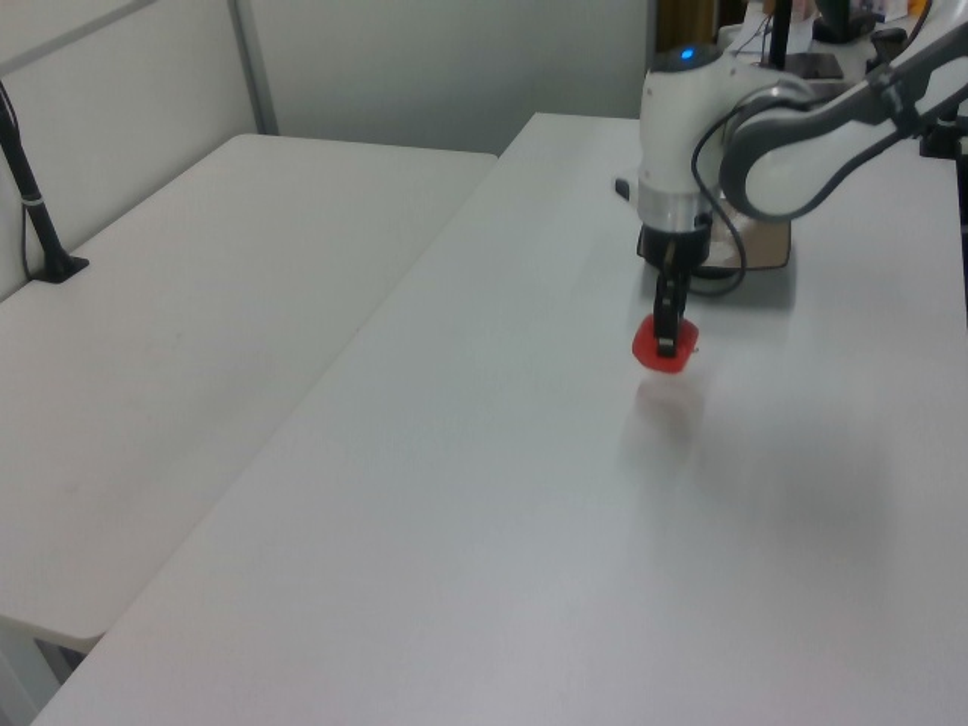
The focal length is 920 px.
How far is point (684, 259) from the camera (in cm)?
100.6
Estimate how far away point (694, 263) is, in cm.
101.3
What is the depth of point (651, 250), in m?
1.02
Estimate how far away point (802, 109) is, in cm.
85.8
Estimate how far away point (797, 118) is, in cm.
82.8
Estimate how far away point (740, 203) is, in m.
0.86
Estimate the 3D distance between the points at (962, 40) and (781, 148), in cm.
16.3
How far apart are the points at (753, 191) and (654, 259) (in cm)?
19.3
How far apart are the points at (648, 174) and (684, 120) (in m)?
0.08
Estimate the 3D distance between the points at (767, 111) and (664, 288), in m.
0.24
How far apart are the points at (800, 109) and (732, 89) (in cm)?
7.2
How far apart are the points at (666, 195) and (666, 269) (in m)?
0.10
